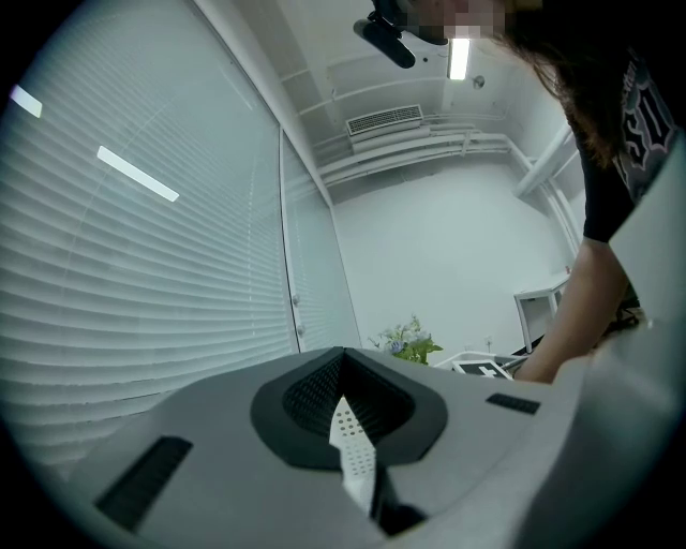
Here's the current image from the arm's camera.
Question: I want to know how far the spot at pixel [268, 134] is from the camera. A rough figure will do.
Answer: 65 cm

Question: what is distance of the spot at pixel [374, 167] to the camera
A rough figure will do.
Answer: 176 cm

Question: Along the viewing direction, how far away is the spot at pixel [345, 187]? A rough figure will do.
Answer: 218 cm

Question: Which is further into the scene, the spot at pixel [211, 321] or the spot at pixel [297, 248]?
Answer: the spot at pixel [297, 248]

